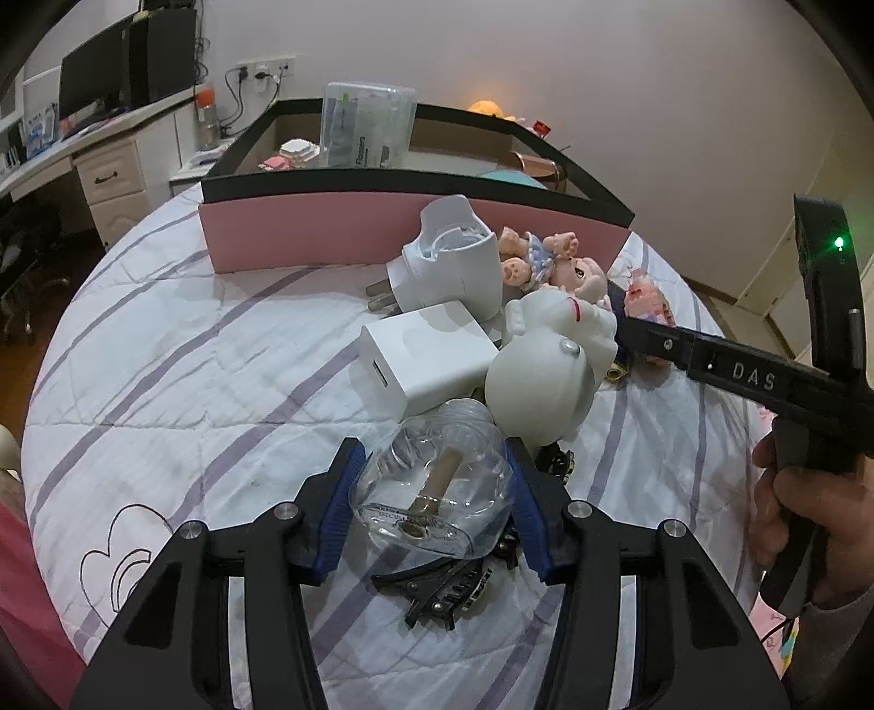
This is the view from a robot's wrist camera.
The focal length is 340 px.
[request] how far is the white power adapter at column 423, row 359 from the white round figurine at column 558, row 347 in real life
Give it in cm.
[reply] Approximately 5.1 centimeters
